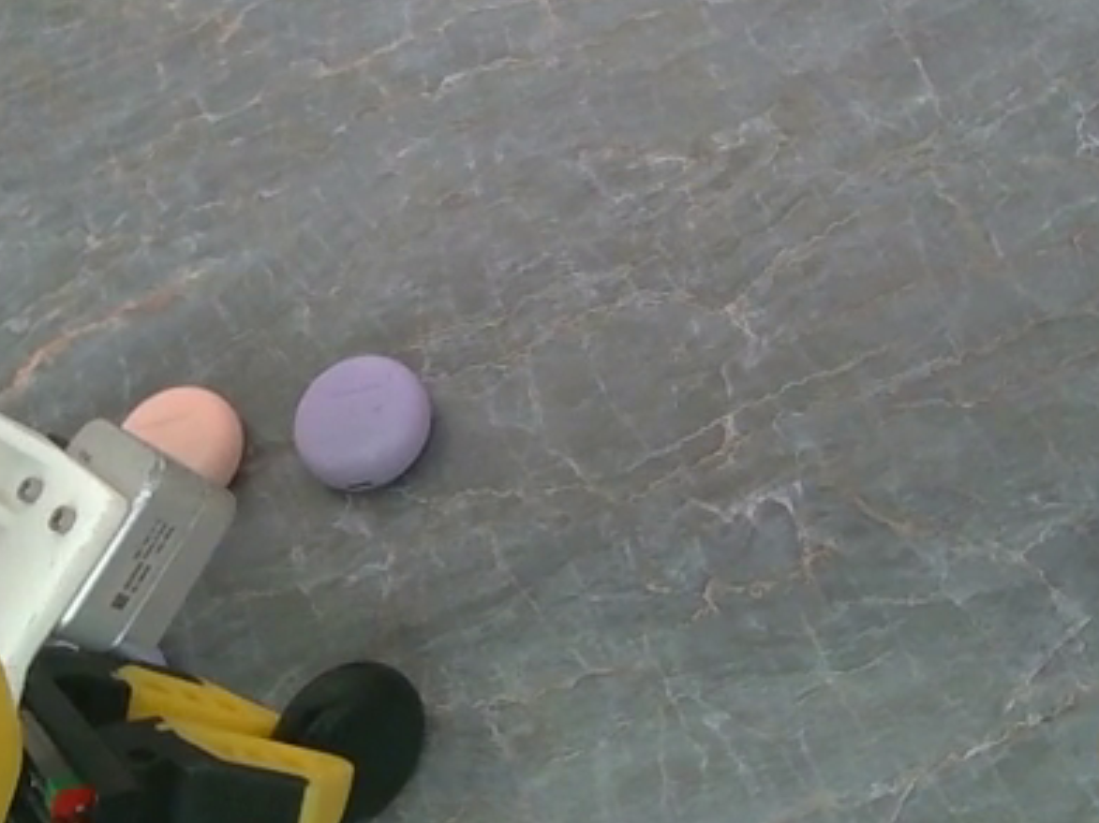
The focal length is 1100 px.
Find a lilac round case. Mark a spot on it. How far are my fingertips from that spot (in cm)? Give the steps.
Where the fingertips would meet: at (561, 698), depth ≈ 9.3 cm
Lilac round case: at (366, 408), depth ≈ 38.3 cm
Forward = object depth - fingertip depth = 38.3 - 9.3 = 29.0 cm
Right of the fingertips ≈ -6.6 cm
Down from the fingertips ≈ 0.8 cm
Distance = √(forward² + right² + down²) = √(29.0² + (-6.6)² + 0.8²) = 29.8 cm
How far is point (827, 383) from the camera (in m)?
0.37
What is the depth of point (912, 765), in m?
0.30
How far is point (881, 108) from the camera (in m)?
0.43
